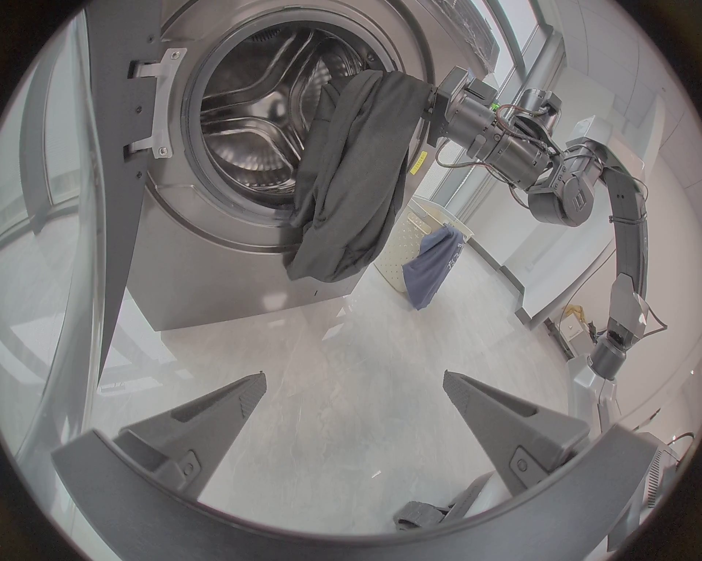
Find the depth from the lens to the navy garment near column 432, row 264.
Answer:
25.0 inches
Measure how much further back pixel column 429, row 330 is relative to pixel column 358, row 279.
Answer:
4.8 inches
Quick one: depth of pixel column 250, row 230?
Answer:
11.5 inches
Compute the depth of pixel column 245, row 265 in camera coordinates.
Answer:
13.1 inches
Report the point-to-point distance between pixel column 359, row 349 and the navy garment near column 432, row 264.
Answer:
15.0 inches
